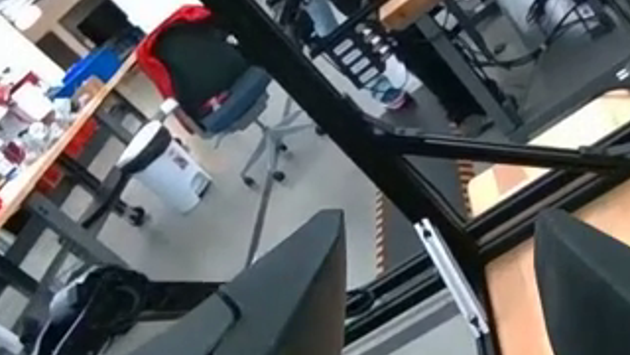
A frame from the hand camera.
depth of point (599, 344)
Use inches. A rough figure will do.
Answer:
I'd estimate 3 in.
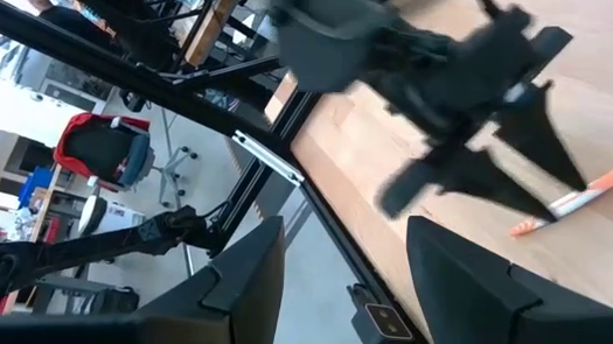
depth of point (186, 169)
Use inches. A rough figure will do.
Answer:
I'd estimate 157 in.
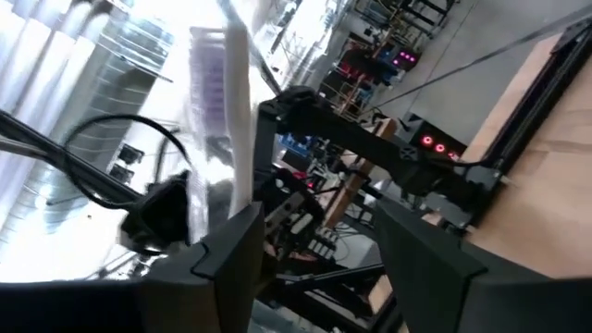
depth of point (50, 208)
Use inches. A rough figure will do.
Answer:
I'd estimate 96 in.
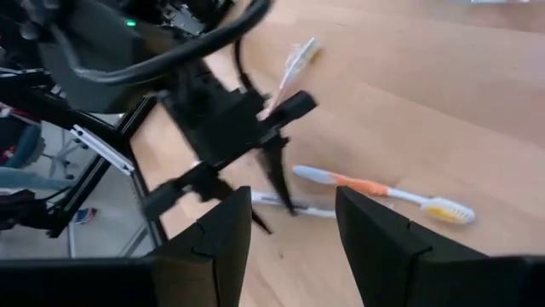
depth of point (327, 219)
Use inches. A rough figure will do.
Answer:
I'd estimate 11 in.
